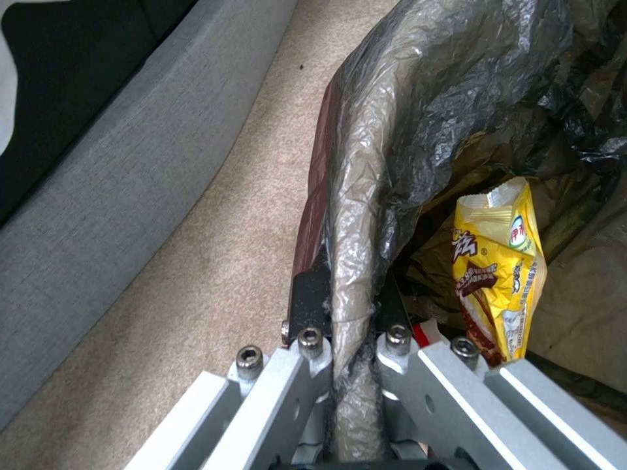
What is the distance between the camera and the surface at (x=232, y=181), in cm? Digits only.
57.9
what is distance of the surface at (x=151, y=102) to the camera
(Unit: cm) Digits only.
44.5
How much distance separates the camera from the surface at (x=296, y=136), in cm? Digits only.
61.7
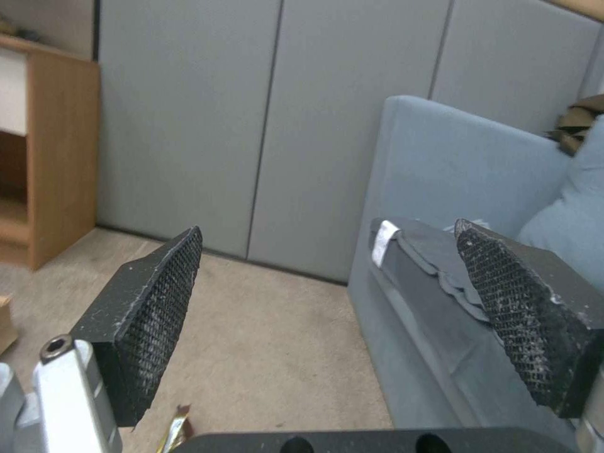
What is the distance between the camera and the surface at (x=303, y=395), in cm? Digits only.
68.7
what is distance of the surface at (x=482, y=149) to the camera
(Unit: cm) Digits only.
94.9
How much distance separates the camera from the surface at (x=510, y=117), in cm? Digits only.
106.9
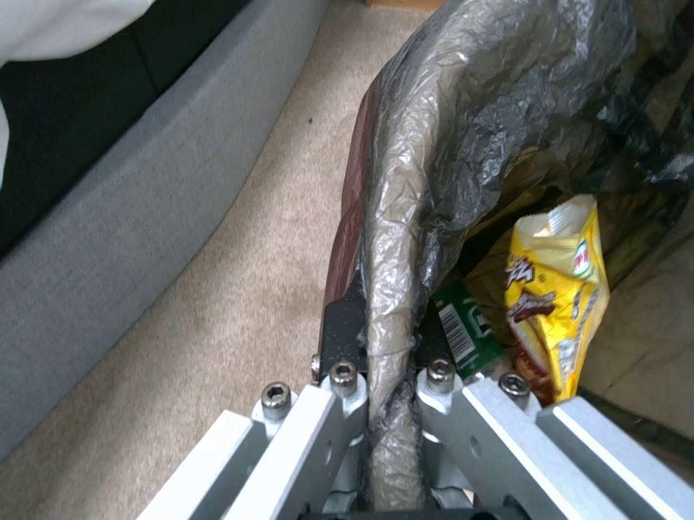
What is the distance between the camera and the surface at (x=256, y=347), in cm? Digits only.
50.9
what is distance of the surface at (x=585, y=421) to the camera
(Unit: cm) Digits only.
7.8
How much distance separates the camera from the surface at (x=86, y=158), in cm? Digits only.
42.6
